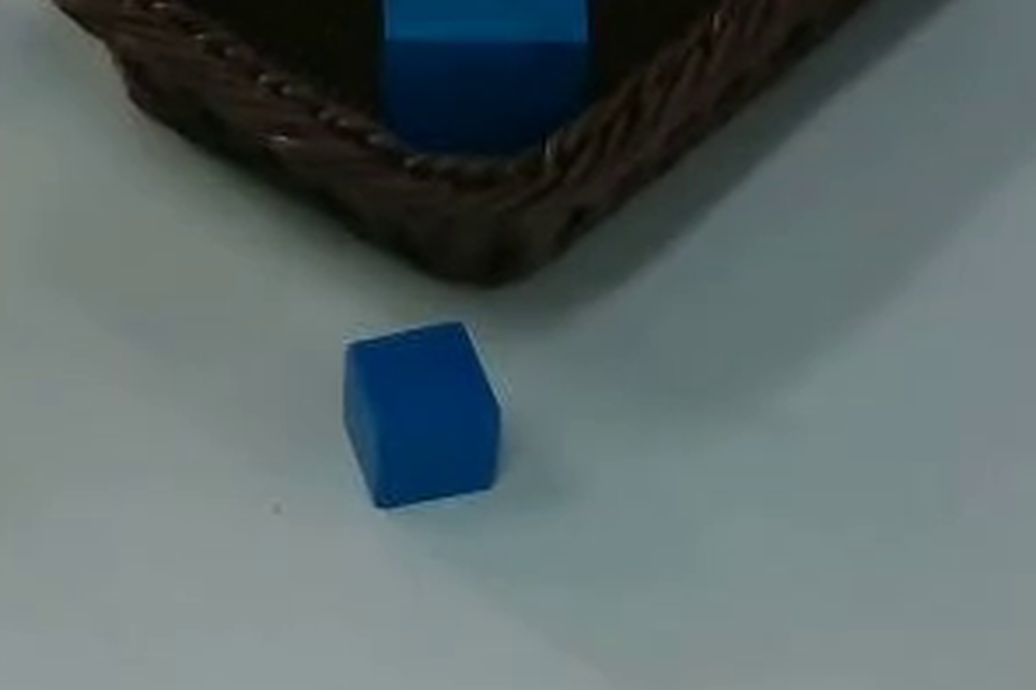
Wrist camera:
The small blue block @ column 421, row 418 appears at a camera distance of 482 mm.
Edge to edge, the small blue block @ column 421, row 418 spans 36 mm.
